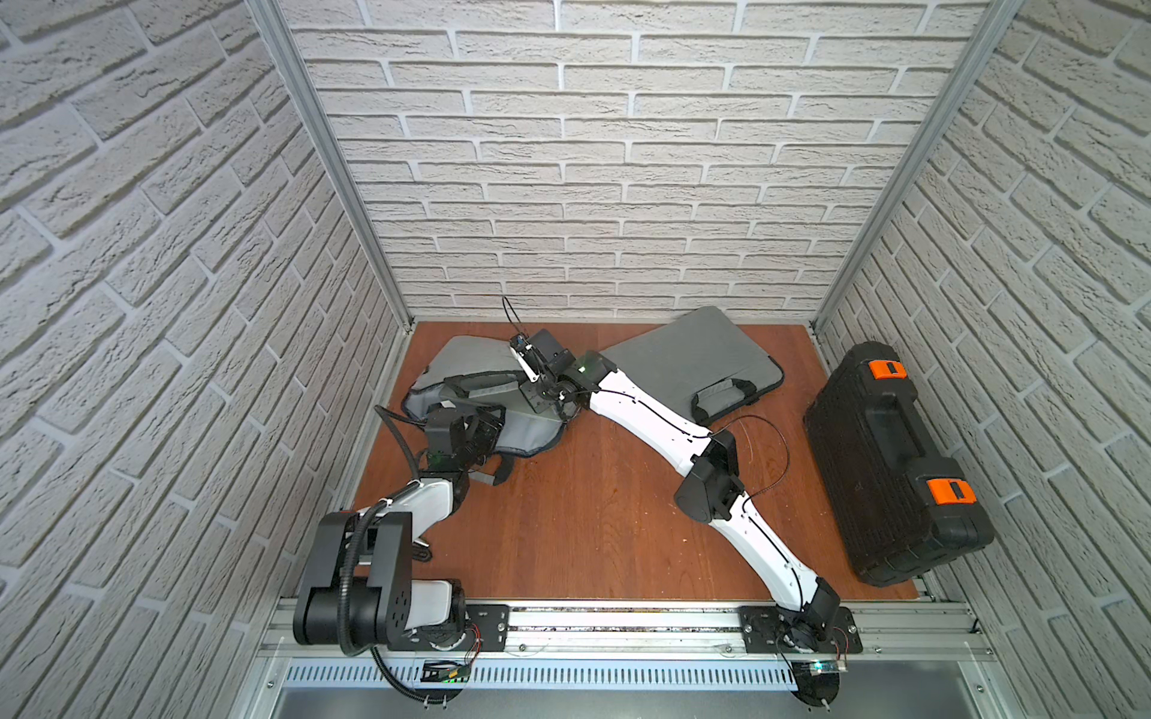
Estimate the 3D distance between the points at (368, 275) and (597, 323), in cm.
60.5
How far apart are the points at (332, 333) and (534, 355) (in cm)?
51.1
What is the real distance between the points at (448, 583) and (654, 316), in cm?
86.9
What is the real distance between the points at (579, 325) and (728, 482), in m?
0.697
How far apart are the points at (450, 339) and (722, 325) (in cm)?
73.6
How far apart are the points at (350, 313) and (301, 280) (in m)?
0.178
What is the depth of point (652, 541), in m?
0.856
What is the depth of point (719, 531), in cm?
64.5
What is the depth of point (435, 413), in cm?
73.4
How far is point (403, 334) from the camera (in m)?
1.266
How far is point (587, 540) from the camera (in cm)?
85.4
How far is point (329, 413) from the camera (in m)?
0.915
